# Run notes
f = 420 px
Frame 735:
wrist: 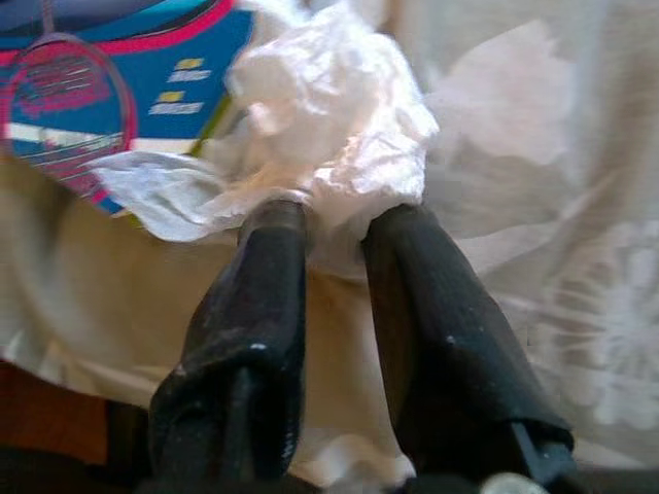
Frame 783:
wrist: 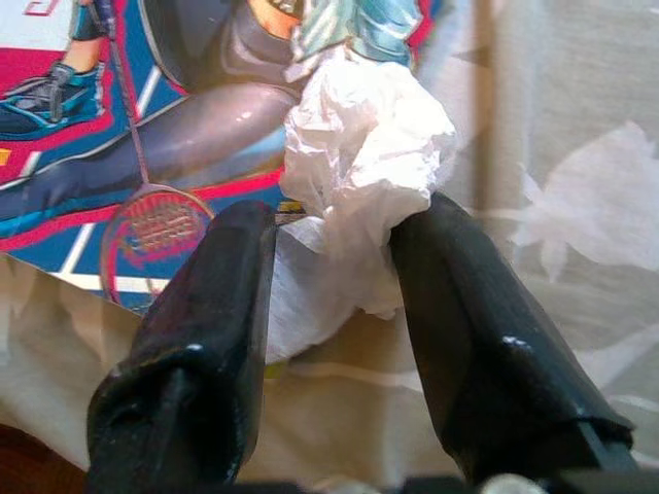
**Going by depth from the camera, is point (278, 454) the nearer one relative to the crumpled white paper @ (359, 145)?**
no

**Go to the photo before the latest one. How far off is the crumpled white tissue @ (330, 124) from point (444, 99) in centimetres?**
approx. 2.9 centimeters

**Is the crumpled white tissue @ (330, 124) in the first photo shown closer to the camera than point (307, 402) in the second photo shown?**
yes

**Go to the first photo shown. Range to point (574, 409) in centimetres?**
approx. 10.5 centimeters

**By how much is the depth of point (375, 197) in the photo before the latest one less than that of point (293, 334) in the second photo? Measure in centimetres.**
2.7 centimeters

